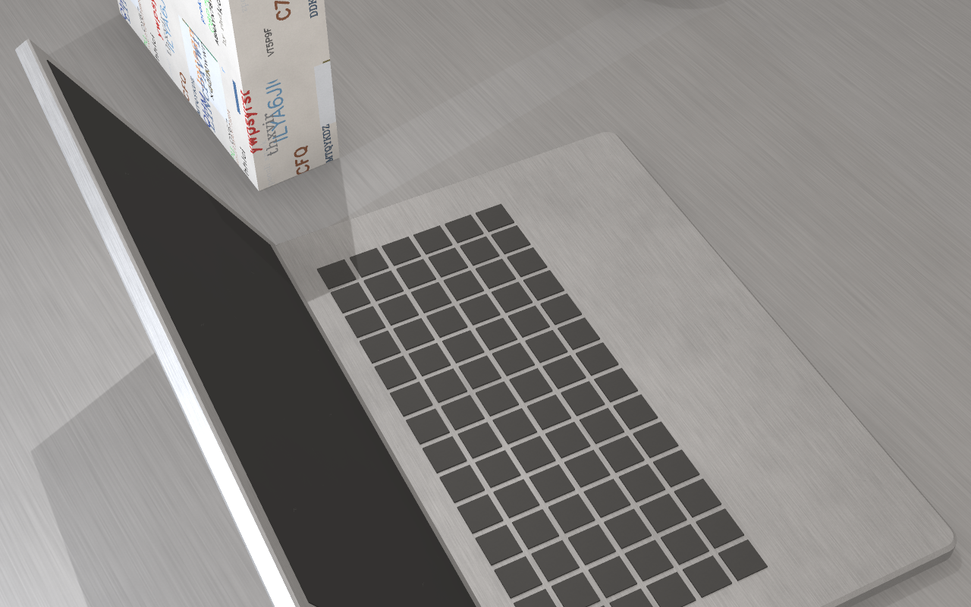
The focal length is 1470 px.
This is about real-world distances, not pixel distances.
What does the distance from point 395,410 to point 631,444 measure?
0.117 m

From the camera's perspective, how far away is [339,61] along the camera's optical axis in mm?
926

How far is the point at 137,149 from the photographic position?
677 millimetres

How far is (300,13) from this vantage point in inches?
30.62

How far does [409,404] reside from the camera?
726 millimetres

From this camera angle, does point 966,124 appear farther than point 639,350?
Yes

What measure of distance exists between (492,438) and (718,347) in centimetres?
13.0

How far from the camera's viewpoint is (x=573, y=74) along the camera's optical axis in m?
0.916

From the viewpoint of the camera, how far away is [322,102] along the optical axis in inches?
32.61

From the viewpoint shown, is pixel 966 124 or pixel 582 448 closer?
pixel 582 448

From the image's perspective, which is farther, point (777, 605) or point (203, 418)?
point (777, 605)

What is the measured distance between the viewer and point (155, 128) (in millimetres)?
883

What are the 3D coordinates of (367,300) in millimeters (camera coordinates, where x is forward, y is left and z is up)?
(772, 62, 2)

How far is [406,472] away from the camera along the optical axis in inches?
27.53

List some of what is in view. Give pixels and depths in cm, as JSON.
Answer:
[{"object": "laptop", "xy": [496, 391], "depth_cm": 73.1}]

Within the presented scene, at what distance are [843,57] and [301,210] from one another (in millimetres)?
358

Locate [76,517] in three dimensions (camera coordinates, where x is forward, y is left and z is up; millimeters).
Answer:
(696, 194, -102)

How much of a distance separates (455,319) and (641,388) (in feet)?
0.340
